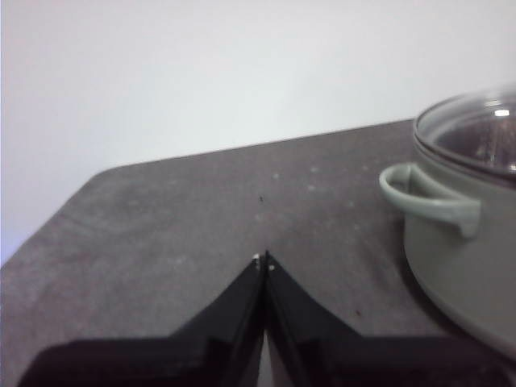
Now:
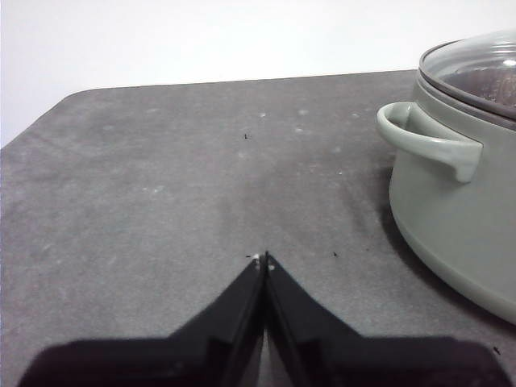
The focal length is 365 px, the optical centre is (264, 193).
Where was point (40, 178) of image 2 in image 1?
[72, 258]
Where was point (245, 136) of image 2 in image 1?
[261, 199]
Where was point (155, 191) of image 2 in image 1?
[179, 261]
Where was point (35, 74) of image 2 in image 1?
[64, 158]
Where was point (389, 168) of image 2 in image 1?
[402, 219]
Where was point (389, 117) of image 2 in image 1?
[391, 180]
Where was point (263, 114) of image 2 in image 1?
[276, 176]
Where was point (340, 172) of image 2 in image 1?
[356, 226]
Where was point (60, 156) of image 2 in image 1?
[89, 234]
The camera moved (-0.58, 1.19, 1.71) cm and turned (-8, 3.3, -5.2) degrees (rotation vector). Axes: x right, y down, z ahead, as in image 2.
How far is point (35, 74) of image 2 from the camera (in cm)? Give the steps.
Same point in image 1: (64, 158)
Lens distortion: small
Without the rotation = (64, 158) rotated by (8, -3.3, 5.2) degrees = (36, 83)
Shift in y = 83 - 74 = 9 px, too small to triangulate
Depth by eye ≈ 71.5 cm
